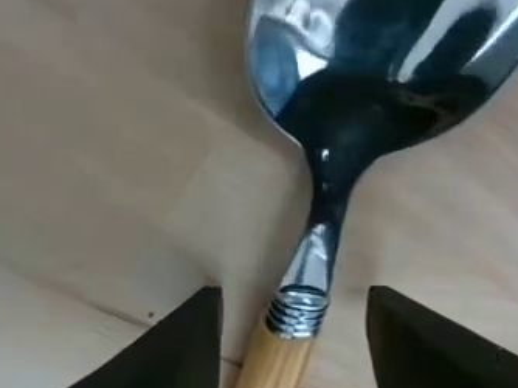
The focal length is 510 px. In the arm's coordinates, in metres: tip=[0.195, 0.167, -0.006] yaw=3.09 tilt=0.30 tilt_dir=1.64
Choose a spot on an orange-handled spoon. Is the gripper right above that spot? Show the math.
Orange-handled spoon: at (310, 261)
Spot straight below the gripper: (306, 311)
Gap right in the image ≈ 0.000 m
Gap up in the image ≈ 0.019 m
Image right, in the arm's axes = (cos(yaw), sin(yaw)) = (cos(3.09), sin(3.09)) = (-0.999, 0.052)
Image up, in the arm's axes = (-sin(yaw), cos(yaw)) = (-0.052, -0.999)
Move = gap right * image right + gap up * image up = 0.000 * (-0.999, 0.052) + 0.019 * (-0.052, -0.999) = (-0.001, -0.019) m
Target = tip + move = (0.195, 0.167) + (-0.001, -0.019) = (0.194, 0.148) m
Length of the move = sqrt((-0.001)^2 + (-0.019)^2) = 0.019 m
Lined up (within 0.02 m)? 0.019 < 0.02, so yes
